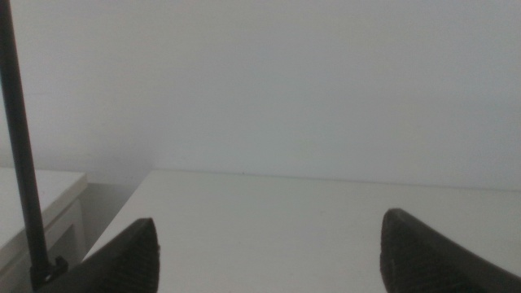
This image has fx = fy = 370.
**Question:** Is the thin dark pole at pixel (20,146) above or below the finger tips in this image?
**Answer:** above

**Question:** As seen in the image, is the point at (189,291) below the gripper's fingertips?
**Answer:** yes

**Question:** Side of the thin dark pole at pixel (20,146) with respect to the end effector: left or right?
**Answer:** left

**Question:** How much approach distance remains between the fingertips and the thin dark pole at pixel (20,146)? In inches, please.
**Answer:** 10.4

